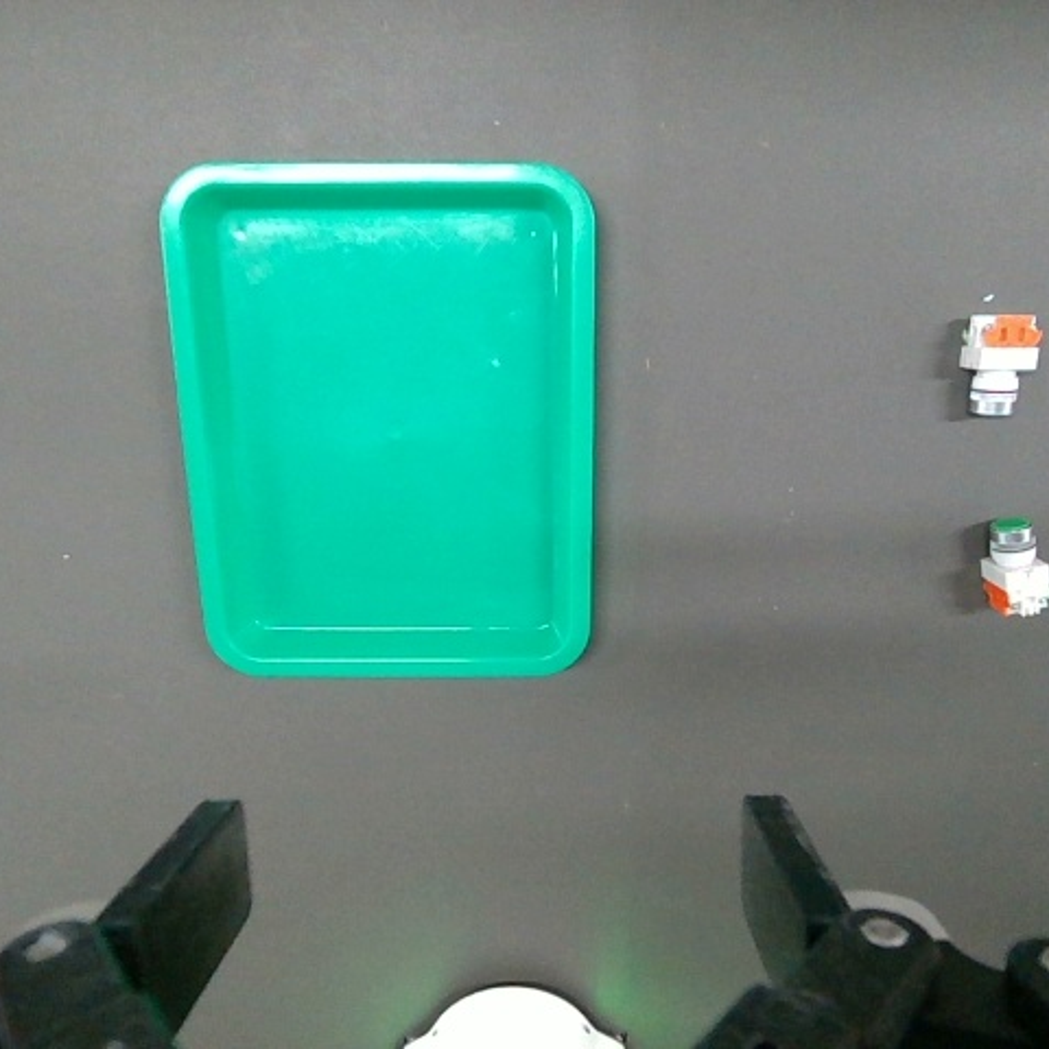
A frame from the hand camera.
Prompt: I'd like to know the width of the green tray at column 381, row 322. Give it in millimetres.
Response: 262 mm

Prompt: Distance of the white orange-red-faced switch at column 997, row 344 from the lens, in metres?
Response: 0.532 m

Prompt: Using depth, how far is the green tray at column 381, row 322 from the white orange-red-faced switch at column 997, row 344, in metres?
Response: 0.394 m

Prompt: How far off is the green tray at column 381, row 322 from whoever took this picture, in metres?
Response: 0.550 m

